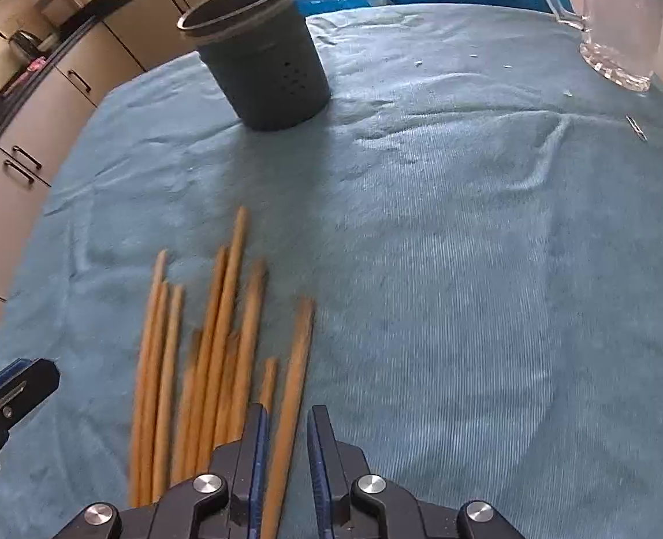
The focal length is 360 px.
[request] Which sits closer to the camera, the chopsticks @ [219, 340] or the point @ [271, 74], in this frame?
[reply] chopsticks
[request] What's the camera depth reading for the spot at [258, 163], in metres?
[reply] 0.23
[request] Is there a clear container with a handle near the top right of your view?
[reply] Yes, there is.
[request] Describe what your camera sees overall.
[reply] A table covered with a creased blue cloth has a group of thin wooden sticks lying on it, close to dark gripper fingers. A dark grey cup with small holes stands further back, and a clear handled container is at the upper right. Pale cabinets with dark handles are visible in the background on the left.
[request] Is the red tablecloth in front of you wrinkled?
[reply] The tablecloth is wrinkled, but it is blue rather than red.
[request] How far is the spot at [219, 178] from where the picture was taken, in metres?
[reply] 0.24
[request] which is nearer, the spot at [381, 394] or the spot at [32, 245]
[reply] spot at [381, 394]
